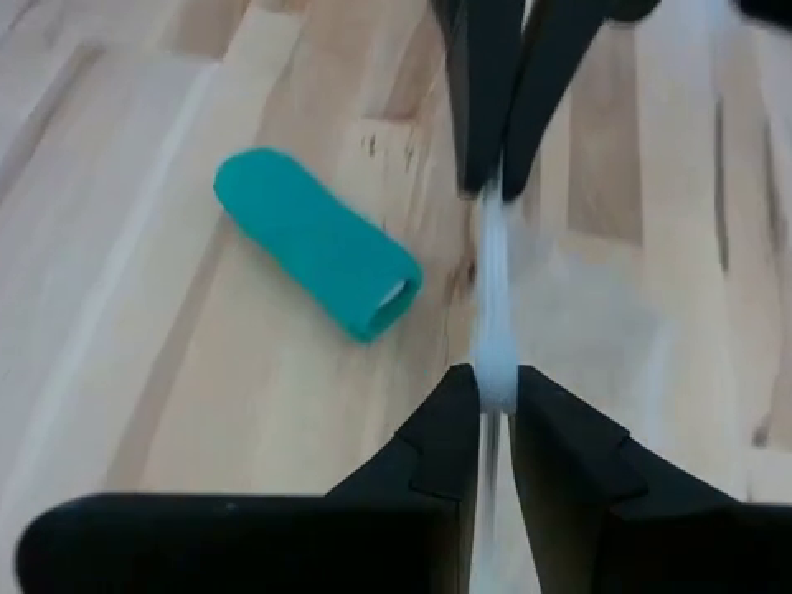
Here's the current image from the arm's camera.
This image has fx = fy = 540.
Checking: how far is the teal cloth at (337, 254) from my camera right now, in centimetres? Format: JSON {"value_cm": 24.1}
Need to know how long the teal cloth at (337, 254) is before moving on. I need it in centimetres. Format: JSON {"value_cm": 11.4}
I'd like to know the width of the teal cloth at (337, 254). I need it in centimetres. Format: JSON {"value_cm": 4.1}
